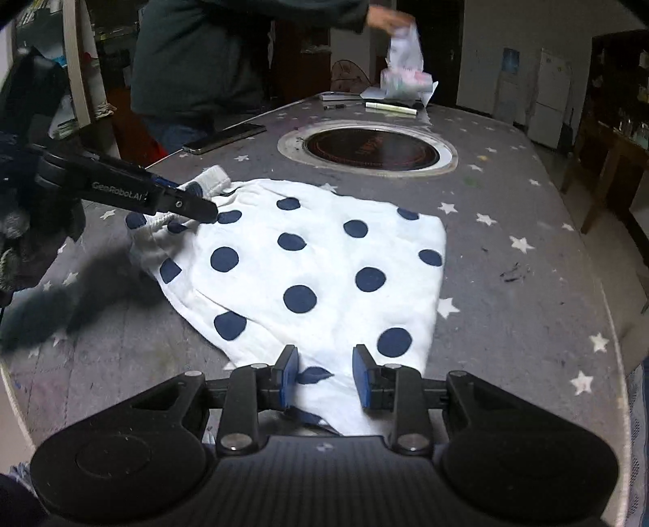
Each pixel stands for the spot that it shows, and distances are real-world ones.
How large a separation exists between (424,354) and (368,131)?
517mm

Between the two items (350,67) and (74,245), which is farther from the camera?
(350,67)

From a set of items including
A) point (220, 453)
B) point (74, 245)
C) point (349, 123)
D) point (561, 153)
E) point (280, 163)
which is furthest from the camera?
point (561, 153)

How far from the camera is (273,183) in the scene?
0.888ft

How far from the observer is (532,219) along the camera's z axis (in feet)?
1.020

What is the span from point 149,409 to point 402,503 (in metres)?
0.064

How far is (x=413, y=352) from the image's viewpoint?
0.537 ft

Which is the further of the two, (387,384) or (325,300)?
(325,300)

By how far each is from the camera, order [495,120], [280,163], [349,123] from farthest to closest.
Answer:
[495,120], [349,123], [280,163]

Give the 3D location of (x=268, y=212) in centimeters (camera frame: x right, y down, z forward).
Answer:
(-4.5, -5.6, 24.1)

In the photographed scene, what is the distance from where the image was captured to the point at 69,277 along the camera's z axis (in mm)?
240

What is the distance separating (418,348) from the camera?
6.54 inches

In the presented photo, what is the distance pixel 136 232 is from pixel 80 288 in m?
0.105

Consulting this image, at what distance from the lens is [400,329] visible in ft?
0.576

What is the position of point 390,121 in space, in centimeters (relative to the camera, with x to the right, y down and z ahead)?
(15.8, -37.3, 62.5)

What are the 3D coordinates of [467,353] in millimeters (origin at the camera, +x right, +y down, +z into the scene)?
(96, 49, 181)

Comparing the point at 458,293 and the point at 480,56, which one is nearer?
the point at 458,293

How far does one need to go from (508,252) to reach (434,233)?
3.85 inches

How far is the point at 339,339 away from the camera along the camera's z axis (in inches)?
6.82

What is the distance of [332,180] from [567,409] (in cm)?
34.5

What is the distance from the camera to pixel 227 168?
41.1cm

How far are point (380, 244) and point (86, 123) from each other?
1.751 meters

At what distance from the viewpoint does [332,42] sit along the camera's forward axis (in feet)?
10.517
